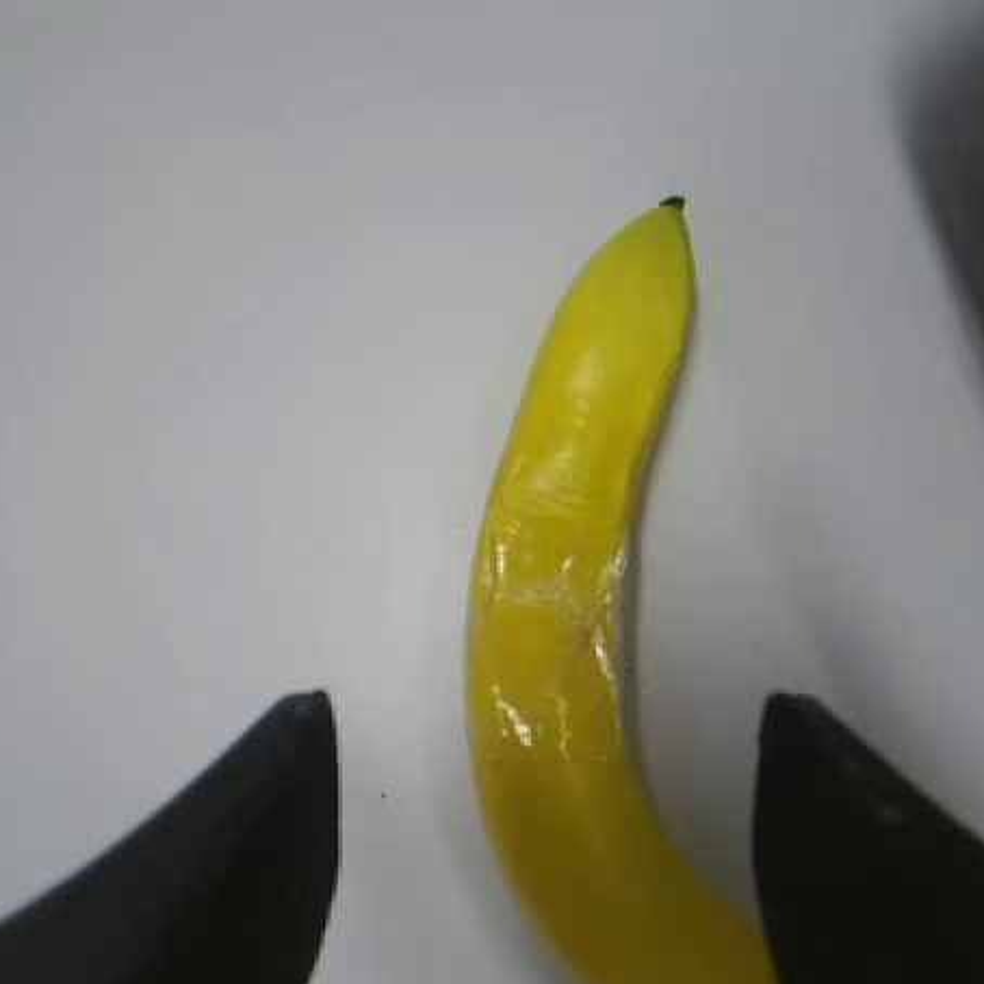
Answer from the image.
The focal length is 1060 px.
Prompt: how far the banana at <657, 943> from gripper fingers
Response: 115 mm from the fingertips.

